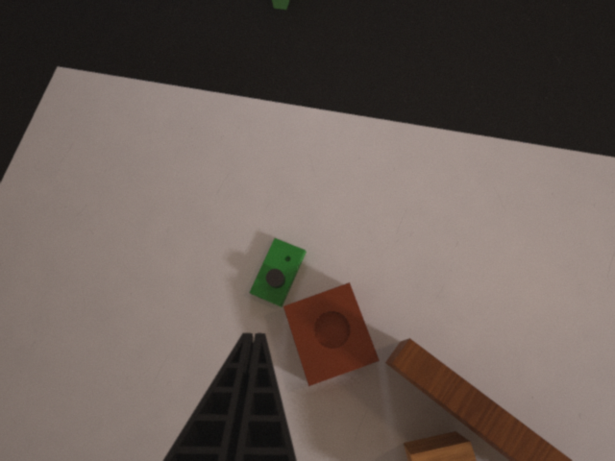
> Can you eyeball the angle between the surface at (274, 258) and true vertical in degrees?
around 90°
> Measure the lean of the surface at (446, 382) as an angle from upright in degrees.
around 90°
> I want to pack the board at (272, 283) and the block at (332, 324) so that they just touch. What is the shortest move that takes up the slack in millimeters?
around 8 mm
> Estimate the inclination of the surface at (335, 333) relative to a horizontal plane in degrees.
around 0°
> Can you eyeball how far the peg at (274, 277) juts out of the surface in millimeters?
around 16 mm
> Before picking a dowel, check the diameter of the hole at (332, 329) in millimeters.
around 42 mm
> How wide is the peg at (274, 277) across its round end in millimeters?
around 23 mm
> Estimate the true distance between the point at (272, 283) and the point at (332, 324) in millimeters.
around 89 mm
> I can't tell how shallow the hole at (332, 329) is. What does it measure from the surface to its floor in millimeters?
around 7 mm
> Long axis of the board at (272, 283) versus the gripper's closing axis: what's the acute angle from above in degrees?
around 67°
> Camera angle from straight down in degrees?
around 18°
